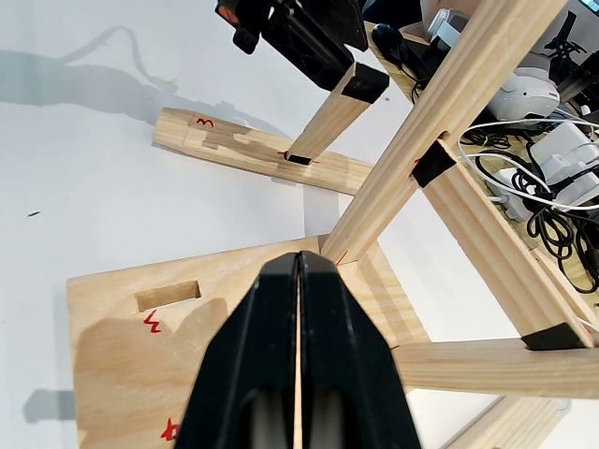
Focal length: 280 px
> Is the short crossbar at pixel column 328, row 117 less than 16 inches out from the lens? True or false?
True
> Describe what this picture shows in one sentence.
A black gripper points toward a wooden board and a frame of wooden beams with black-marked ends on a white surface, with cables and white electronic devices in the upper right.
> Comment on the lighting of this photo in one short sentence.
The scene is brightly lit, with soft shadows on the white surface.
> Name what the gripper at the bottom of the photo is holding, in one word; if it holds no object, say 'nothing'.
Nothing
